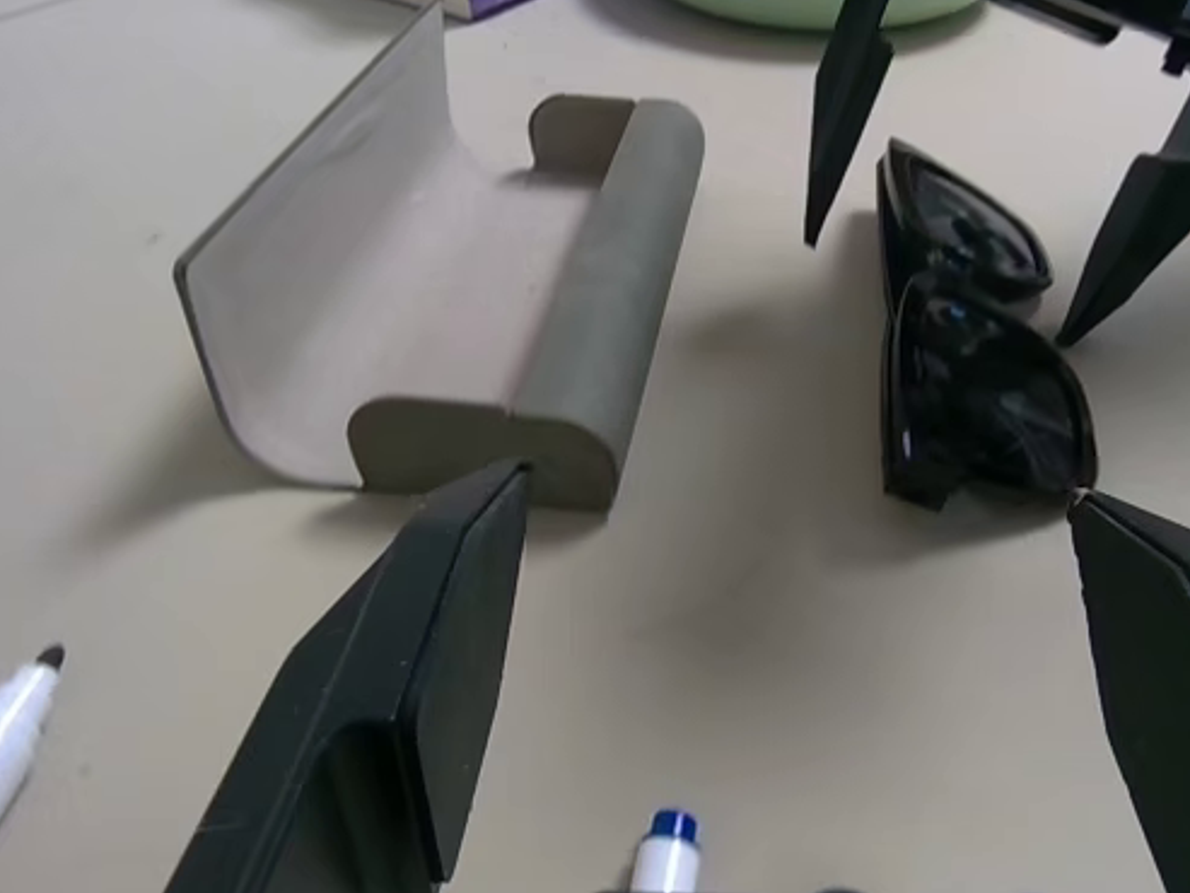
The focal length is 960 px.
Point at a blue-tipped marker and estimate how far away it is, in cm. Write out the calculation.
Pixel: (665, 843)
Endpoints: (636, 851), (698, 851)
Span in pixels = 698 − 636 = 62 px
Real span ≈ 1.0 cm
Depth = focal length × real span / span in pixels = 960 × 1.0 / 62 = 15.5 cm
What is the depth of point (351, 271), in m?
0.255
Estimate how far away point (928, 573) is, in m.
0.202
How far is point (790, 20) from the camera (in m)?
0.401
